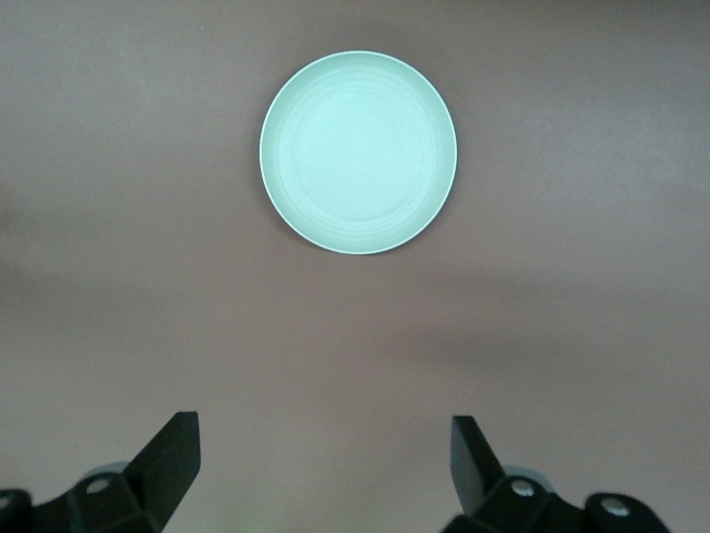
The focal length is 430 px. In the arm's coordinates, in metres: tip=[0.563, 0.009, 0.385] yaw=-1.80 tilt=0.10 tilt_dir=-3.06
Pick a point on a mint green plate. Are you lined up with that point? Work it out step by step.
Mint green plate: at (358, 144)
Going straight down, the gripper lands at: (336, 252)
Error right in the image ≈ 0.029 m
Error up in the image ≈ 0.130 m
Image right, in the arm's axes = (cos(yaw), sin(yaw)) = (cos(-1.80), sin(-1.80)) = (-0.227, -0.974)
Image up, in the arm's axes = (-sin(yaw), cos(yaw)) = (0.974, -0.227)
Move = error right × image right + error up × image up = 0.029 × (-0.227, -0.974) + 0.130 × (0.974, -0.227) = (0.120, -0.058) m
Goal = tip + move = (0.563, 0.009) + (0.120, -0.058) = (0.683, -0.049) m
Distance to move = √(0.120² + (-0.058)²) = 0.133 m
Lined up (within 0.02 m)? 0.133 ≥ 0.02, so no
